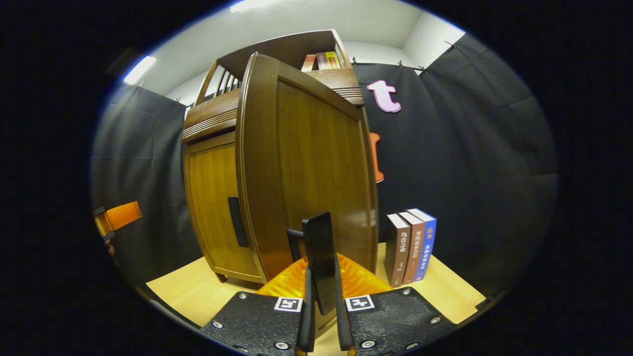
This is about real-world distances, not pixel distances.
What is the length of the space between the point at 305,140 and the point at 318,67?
581 millimetres

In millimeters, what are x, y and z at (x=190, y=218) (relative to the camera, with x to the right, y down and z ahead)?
(-409, 135, 374)

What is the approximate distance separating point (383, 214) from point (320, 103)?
2.591 feet

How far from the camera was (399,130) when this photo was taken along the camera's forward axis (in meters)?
0.79

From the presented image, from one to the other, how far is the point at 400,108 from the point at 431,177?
51.5 cm

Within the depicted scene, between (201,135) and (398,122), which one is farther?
(398,122)

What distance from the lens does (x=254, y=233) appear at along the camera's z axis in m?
0.12

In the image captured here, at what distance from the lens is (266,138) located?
0.459 feet

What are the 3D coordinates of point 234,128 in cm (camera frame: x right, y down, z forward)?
(-22.5, -16.2, 36.1)

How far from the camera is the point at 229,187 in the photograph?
0.36 metres

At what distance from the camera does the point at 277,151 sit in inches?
6.02

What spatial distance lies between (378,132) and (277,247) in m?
0.86

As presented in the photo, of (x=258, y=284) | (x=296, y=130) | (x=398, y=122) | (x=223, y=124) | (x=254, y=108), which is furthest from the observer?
(x=398, y=122)

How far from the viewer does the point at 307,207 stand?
18.3cm

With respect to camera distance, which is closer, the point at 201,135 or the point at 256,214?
the point at 256,214

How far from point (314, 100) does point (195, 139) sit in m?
0.40

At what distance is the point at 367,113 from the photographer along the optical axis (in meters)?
0.81

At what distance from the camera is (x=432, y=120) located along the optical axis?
2.455 feet

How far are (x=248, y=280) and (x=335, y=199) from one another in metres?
0.47

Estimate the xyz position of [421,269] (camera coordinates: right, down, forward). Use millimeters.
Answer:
(337, 323, 356)

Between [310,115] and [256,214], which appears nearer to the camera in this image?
[256,214]

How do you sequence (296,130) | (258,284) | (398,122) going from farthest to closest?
(398,122) → (258,284) → (296,130)

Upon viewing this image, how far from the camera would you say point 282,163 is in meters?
0.16
